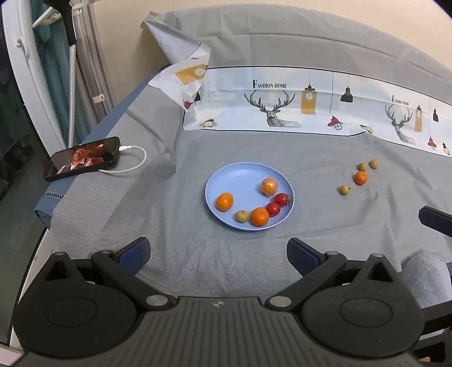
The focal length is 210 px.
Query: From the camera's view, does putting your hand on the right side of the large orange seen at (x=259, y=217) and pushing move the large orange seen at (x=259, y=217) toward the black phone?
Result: yes
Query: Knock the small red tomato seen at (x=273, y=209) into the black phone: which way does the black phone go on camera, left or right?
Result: left
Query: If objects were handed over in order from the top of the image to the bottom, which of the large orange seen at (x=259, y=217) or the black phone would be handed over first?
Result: the black phone
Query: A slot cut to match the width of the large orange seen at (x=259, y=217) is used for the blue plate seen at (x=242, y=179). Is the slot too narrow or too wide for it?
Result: too narrow
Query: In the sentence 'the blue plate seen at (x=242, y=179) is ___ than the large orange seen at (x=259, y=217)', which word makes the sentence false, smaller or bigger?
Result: smaller
